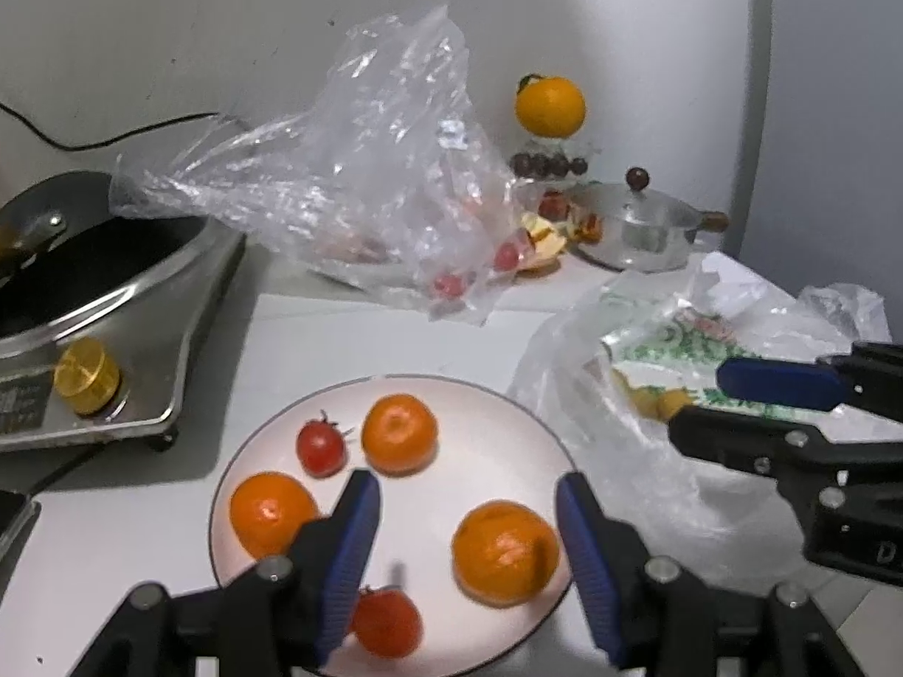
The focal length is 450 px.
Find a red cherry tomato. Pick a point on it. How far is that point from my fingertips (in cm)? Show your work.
Where the fingertips would meet: at (462, 487), depth ≈ 13.1 cm
Red cherry tomato: at (321, 448), depth ≈ 22.7 cm
Ahead = object depth - fingertip depth = 22.7 - 13.1 = 9.6 cm
Right of the fingertips ≈ -7.5 cm
Down from the fingertips ≈ 0.6 cm
Distance = √(ahead² + right² + down²) = √(9.6² + (-7.5)² + 0.6²) = 12.2 cm
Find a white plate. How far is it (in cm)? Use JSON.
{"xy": [497, 451], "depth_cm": 24.7}
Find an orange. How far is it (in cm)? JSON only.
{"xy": [505, 551], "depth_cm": 16.0}
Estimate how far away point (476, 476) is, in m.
0.240
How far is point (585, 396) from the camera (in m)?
0.241
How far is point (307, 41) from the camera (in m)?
0.468
